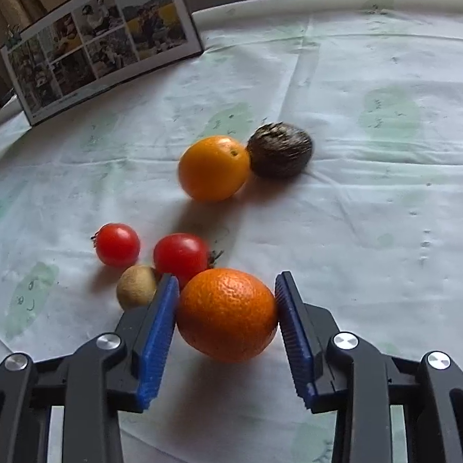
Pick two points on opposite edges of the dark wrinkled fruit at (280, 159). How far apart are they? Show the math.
Real size: about 3.5 cm
Edge pixels: (280, 122), (280, 180)
Apparent size = 180 - 122 = 58 px
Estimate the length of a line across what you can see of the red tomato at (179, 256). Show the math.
Real size: about 2.7 cm
Edge pixels: (158, 273), (202, 240)
Apparent size = sqrt((202 - 158)^2 + (273 - 240)^2) = 55 px
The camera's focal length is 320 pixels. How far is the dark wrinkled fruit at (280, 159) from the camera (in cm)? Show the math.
Distance from the camera = focal length * real size / apparent size = 320 * 3.5 / 58 = 19.3 cm
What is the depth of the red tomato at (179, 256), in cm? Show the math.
Distance from the camera = focal length * real size / apparent size = 320 * 2.7 / 55 = 15.7 cm
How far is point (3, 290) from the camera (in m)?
0.204
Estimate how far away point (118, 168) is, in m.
0.249
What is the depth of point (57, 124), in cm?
38.4
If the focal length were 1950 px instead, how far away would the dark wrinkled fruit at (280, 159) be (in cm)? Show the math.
Distance from the camera = focal length * real size / apparent size = 1950 * 3.5 / 58 = 117.7 cm
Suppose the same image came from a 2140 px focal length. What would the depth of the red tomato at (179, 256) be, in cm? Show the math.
Distance from the camera = focal length * real size / apparent size = 2140 * 2.7 / 55 = 105.1 cm
